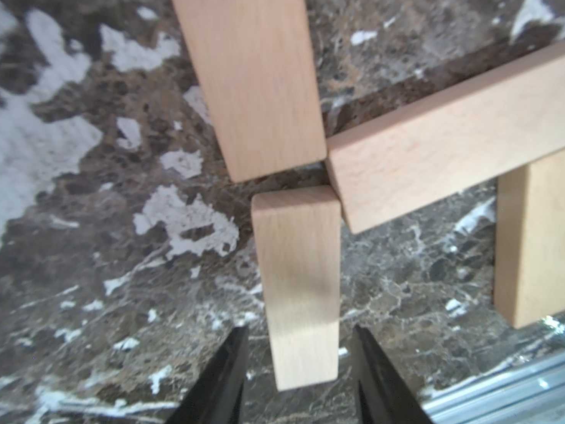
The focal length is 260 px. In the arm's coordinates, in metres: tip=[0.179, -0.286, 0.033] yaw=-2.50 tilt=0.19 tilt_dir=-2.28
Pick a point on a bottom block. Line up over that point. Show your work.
Bottom block: at (548, 191)
Spot straight below the gripper: (298, 324)
Error right in the image ≈ 0.092 m
Error up in the image ≈ 0.048 m
Image right, in the arm's axes = (cos(yaw), sin(yaw)) = (cos(-2.50), sin(-2.50)) = (-0.801, -0.598)
Image up, in the arm's axes = (-sin(yaw), cos(yaw)) = (0.598, -0.801)
Move = error right × image right + error up × image up = 0.092 × (-0.801, -0.598) + 0.048 × (0.598, -0.801) = (-0.045, -0.093) m
Goal = tip + move = (0.179, -0.286) + (-0.045, -0.093) = (0.134, -0.379) m
Distance to move = √((-0.045)² + (-0.093)²) = 0.103 m
Lined up already (within 0.02 m)? 0.103 ≥ 0.02, so no
